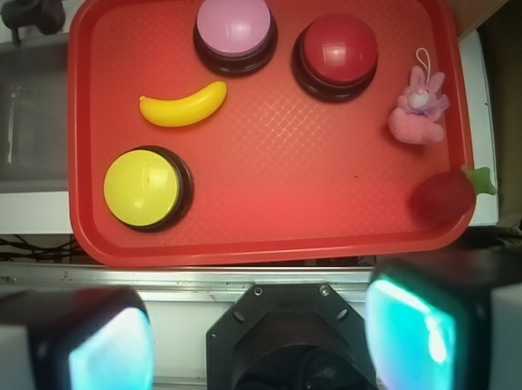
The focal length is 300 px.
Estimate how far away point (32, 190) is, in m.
0.31
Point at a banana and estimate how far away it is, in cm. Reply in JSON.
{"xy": [185, 105], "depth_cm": 28.2}
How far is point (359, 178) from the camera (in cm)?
30.7
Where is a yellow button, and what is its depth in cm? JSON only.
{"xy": [143, 188], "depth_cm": 27.0}
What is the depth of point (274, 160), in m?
0.31
